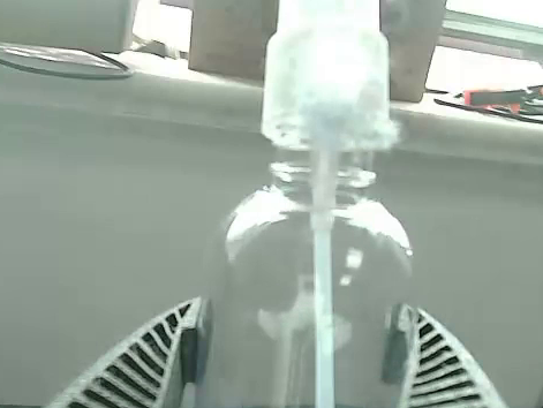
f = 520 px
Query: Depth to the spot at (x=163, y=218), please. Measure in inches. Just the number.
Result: 15.2
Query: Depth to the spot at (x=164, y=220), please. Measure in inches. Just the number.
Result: 15.2
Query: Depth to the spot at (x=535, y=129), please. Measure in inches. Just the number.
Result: 14.5
